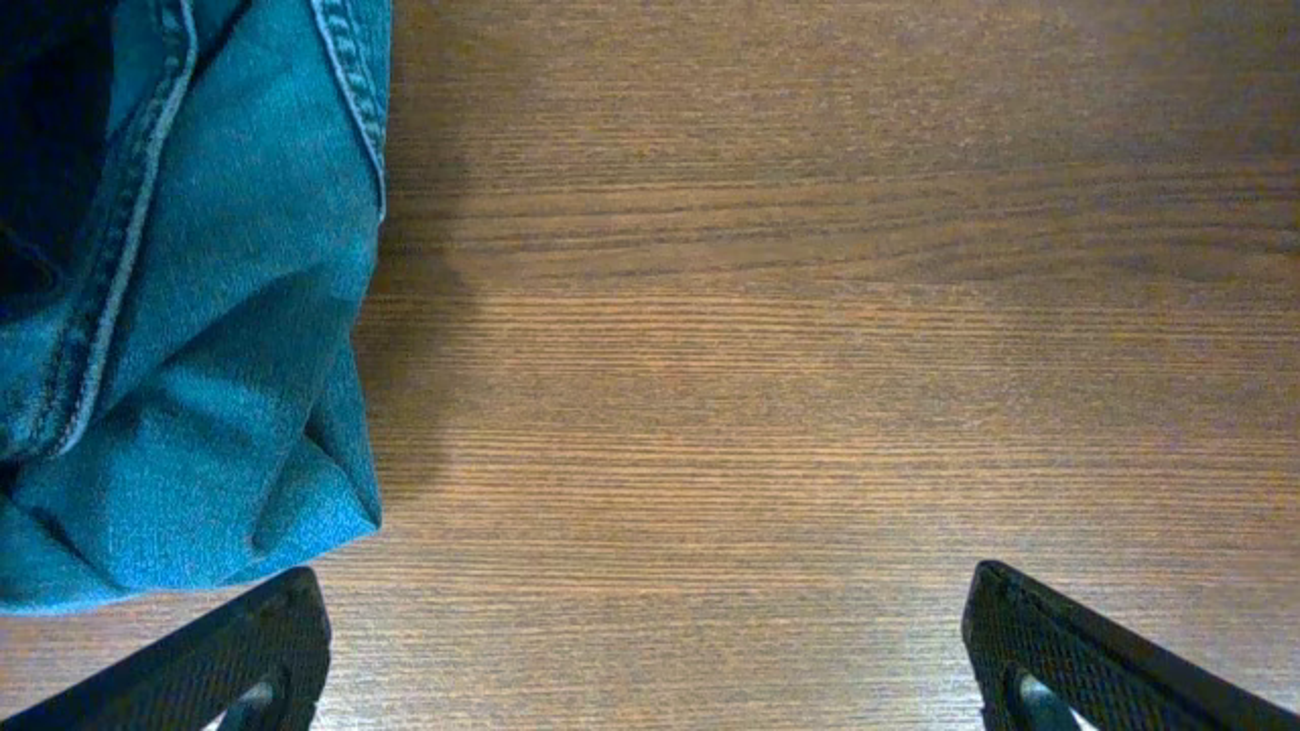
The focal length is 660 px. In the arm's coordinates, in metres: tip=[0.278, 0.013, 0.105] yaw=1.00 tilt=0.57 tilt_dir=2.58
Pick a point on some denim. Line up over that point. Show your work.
Denim: at (187, 466)
Where the gripper would land: (648, 515)
Error right in the picture ≈ -0.110 m
Error up in the picture ≈ 0.016 m
Picture right, in the arm's axes = (cos(yaw), sin(yaw)) = (cos(1.00), sin(1.00)) = (0.540, 0.841)
Picture up, in the arm's axes = (-sin(yaw), cos(yaw)) = (-0.841, 0.540)
Move = error right × picture right + error up × picture up = -0.110 × (0.540, 0.841) + 0.016 × (-0.841, 0.540) = (-0.073, -0.084) m
Goal = tip + move = (0.278, 0.013) + (-0.073, -0.084) = (0.205, -0.071) m
Length of the move = √((-0.073)² + (-0.084)²) = 0.111 m
Lined up to begin with (within 0.02 m)? 0.111 ≥ 0.02, so no
